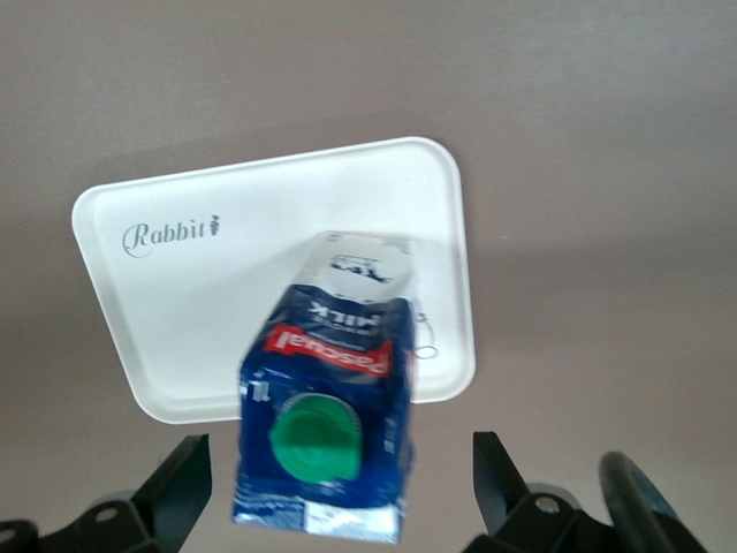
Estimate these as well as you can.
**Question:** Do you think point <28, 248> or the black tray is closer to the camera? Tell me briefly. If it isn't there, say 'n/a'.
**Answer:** n/a

**Question:** Point to a green cap, then give the depth in millimeters. If it isn't there, say 'n/a'.
**Answer:** <321, 439>, 163 mm

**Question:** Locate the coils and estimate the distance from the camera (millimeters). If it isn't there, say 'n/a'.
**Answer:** n/a

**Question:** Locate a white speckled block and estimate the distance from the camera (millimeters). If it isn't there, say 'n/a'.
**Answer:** n/a

